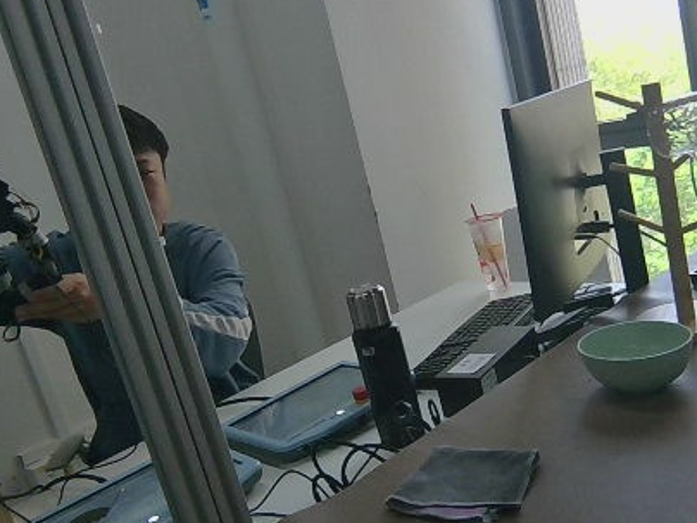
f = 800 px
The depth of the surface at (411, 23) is 2875 millimeters.
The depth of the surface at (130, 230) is 680 millimeters.
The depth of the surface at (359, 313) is 1142 millimeters.
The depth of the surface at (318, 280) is 2850 millimeters.
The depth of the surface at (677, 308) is 1094 millimeters.
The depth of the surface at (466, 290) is 1977 millimeters.
